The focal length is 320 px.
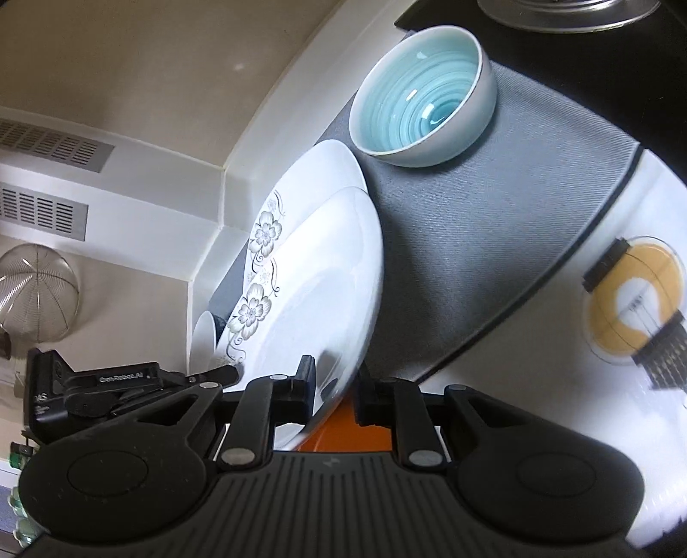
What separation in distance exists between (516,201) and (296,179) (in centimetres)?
24.1

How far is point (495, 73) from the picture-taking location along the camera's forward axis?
177 mm

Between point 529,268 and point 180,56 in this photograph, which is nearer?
point 529,268

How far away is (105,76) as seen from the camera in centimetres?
32.3

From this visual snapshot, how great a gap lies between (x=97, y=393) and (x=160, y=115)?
44.2 centimetres

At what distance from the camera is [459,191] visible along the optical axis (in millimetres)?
198

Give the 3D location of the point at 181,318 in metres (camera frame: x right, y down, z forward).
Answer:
(-0.251, 0.058, 0.496)

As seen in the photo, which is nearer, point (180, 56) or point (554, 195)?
point (554, 195)

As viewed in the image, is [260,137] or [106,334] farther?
[260,137]

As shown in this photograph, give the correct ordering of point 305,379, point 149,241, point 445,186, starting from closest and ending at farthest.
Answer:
point 305,379
point 445,186
point 149,241

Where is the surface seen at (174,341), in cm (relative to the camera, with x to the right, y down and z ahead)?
(-25.0, 9.3, 46.6)

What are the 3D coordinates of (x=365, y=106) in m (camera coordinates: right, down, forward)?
(0.030, -0.148, 0.236)

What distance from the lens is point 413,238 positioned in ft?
0.739

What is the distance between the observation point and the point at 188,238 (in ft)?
1.538

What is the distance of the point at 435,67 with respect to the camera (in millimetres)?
205

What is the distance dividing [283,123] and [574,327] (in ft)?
1.627

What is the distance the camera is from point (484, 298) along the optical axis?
17.2cm

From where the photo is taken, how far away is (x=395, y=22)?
29.4 centimetres

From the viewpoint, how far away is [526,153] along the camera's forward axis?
0.159 metres

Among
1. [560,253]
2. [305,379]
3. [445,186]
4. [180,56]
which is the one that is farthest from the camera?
[180,56]

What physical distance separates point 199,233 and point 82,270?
0.215 metres

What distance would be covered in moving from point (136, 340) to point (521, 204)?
1.652 ft

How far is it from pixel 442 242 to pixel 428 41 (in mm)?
164
